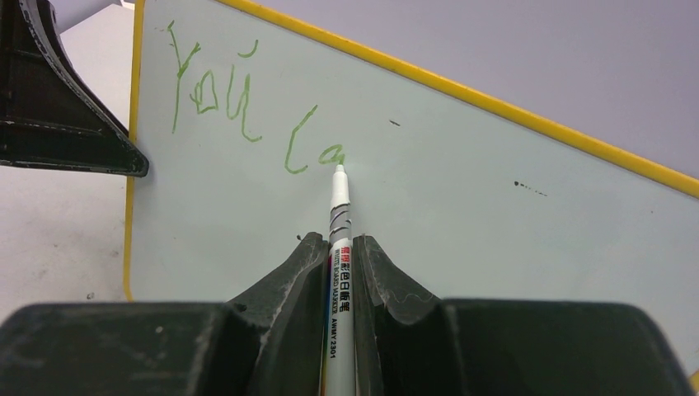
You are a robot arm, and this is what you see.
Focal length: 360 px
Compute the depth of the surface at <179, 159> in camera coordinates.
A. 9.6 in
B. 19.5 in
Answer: A.
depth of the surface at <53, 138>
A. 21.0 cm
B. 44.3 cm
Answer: A.
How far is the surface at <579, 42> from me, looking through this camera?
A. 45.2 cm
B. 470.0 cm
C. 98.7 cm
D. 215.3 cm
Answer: A.
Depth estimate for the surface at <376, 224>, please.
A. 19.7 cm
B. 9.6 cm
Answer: A.
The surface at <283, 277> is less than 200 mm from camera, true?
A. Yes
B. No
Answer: A.
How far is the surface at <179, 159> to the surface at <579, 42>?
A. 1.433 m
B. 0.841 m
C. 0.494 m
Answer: C.
